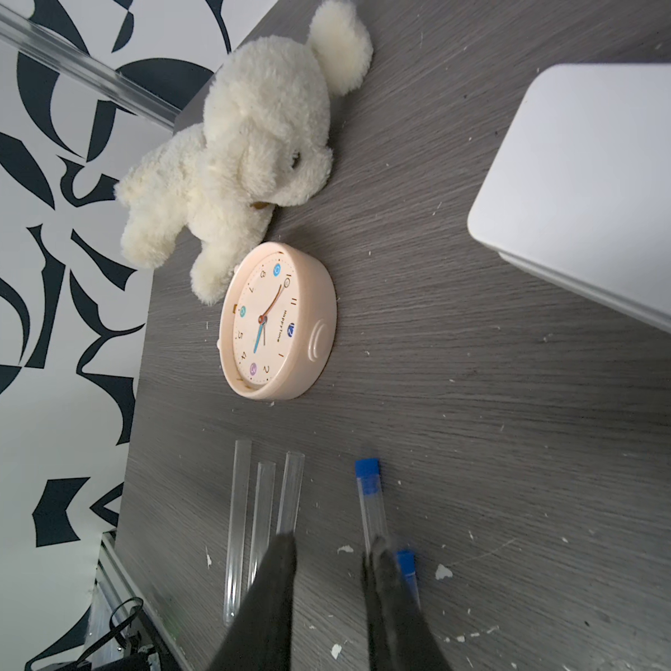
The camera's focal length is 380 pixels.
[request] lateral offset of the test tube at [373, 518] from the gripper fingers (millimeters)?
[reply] 18 mm right.
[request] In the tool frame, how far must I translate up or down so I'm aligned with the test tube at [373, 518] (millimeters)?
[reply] 112 mm down.
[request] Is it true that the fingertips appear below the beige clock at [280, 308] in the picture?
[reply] Yep.
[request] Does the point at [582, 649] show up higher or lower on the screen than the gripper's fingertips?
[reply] Lower.
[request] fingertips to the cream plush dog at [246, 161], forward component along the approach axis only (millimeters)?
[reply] 226 mm.
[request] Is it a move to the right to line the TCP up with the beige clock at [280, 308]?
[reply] Nope.
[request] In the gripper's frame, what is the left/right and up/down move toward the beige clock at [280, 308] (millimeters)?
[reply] 51 mm left, then 25 mm down.
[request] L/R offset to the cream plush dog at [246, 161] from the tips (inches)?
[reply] 2.7 in left.
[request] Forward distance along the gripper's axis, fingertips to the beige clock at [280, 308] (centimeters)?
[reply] 21.1 cm.
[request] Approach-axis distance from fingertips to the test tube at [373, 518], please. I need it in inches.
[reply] 4.0 in.
